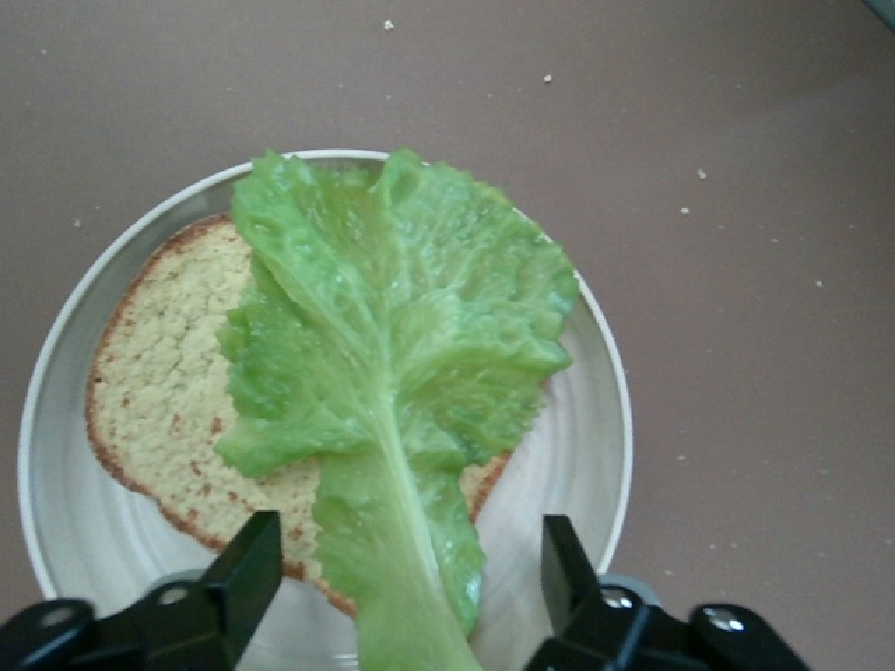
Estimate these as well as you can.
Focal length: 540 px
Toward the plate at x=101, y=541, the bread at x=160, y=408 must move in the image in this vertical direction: down.
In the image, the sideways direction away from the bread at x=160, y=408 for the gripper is right.
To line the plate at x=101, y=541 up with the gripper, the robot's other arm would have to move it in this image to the right.
